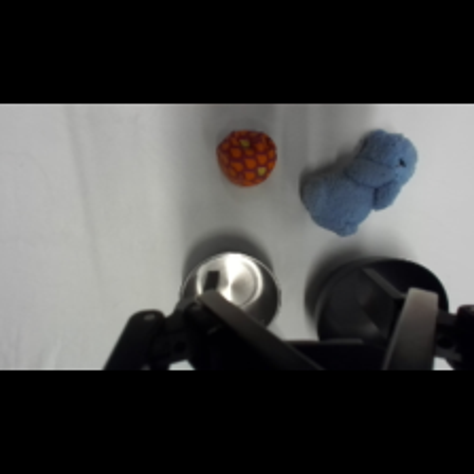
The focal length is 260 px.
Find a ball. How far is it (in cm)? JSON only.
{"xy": [248, 157], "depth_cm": 28.8}
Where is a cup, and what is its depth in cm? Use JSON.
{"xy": [231, 282], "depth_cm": 37.7}
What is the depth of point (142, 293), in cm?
37.6
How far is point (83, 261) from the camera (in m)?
0.360
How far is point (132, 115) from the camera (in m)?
0.321
